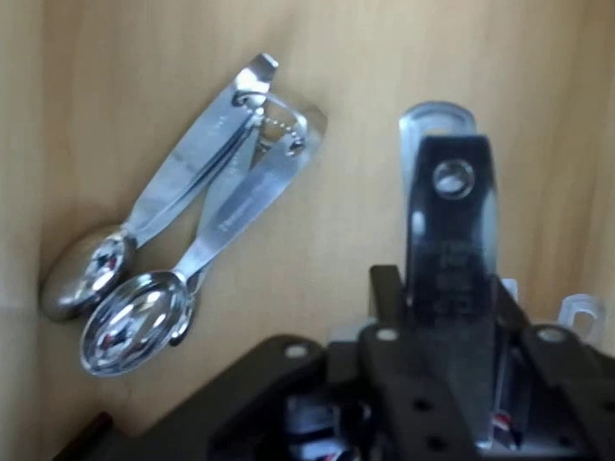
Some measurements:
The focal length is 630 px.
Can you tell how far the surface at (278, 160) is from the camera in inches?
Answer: 10.1 inches.
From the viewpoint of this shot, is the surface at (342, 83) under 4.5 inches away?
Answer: No.
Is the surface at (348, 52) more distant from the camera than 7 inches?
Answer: Yes.
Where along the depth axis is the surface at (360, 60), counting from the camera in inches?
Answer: 10.5 inches.
